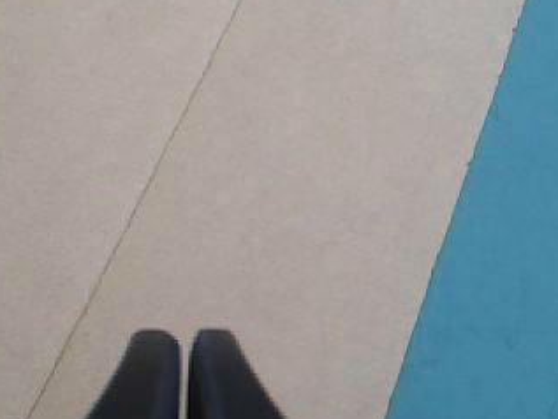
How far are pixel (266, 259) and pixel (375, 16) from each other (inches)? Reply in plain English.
Straight line: 4.3 inches.
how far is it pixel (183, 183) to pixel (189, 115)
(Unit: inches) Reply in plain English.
Around 1.1 inches, point to point.
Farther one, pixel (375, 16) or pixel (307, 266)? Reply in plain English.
It's pixel (375, 16).
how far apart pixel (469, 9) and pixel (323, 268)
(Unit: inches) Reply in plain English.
I get 4.8 inches.
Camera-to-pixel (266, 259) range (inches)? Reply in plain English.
I'd say 11.5 inches.
